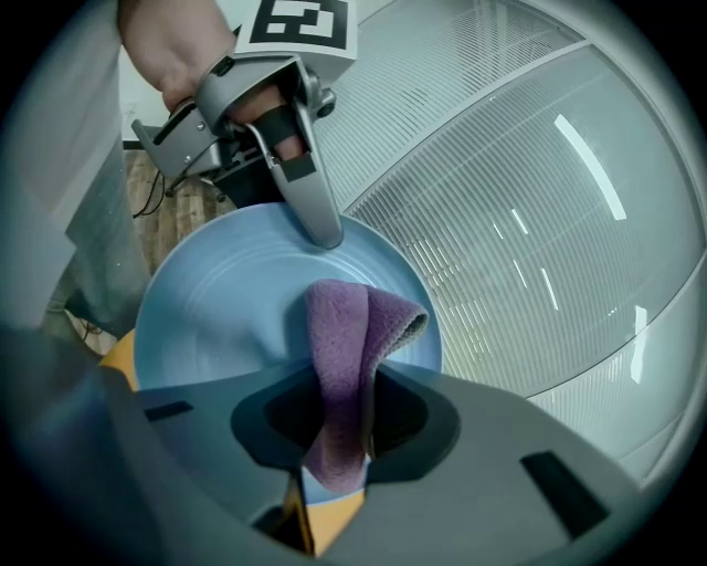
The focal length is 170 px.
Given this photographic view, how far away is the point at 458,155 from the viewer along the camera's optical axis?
451 millimetres

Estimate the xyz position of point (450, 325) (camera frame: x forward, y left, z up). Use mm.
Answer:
(569, -381, -181)

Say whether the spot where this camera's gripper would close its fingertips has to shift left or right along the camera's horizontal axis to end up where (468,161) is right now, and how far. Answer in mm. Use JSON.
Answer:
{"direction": "right", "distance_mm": 422}

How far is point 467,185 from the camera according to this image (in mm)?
461

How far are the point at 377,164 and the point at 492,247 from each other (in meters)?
0.56

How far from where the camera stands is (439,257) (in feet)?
1.85

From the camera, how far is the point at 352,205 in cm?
72.2

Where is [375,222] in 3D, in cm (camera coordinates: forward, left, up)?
(69.0, -10.4, 24.1)

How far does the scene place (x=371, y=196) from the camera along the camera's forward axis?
0.68 metres

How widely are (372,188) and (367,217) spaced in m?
0.13

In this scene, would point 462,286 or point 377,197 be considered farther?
point 377,197

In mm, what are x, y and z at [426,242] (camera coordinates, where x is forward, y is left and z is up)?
(581, -284, 134)

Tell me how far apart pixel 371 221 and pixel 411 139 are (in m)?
0.38

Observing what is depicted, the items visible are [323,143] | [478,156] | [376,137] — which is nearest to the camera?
[478,156]

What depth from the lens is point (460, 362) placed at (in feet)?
1.83

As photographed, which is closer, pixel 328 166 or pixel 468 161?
pixel 468 161

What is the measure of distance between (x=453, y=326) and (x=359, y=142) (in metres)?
0.90

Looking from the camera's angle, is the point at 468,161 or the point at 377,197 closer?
the point at 468,161

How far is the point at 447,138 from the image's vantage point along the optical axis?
456mm

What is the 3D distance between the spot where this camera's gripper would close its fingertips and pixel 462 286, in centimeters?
58.6

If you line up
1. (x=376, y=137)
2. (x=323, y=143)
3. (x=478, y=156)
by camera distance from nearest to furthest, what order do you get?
(x=478, y=156)
(x=376, y=137)
(x=323, y=143)

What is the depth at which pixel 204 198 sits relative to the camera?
90.0cm

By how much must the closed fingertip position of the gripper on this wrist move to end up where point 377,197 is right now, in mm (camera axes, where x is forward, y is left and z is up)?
(560, -120, 402)

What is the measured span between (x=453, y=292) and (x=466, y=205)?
0.31m

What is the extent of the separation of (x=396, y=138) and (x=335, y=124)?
39.0cm

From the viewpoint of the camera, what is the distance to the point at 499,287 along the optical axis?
1.486ft
